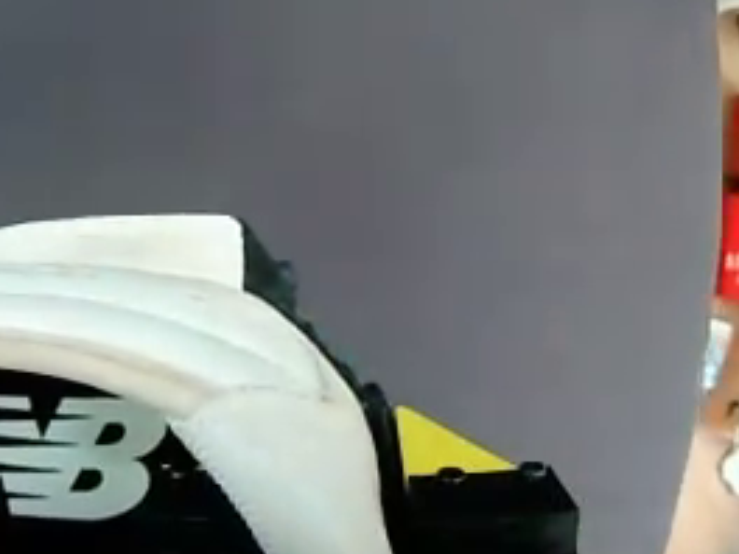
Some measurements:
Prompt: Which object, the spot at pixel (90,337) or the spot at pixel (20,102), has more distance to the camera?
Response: the spot at pixel (20,102)

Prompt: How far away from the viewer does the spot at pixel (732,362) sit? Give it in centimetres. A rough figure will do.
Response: 150 cm

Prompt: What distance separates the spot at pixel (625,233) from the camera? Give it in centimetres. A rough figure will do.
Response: 50 cm

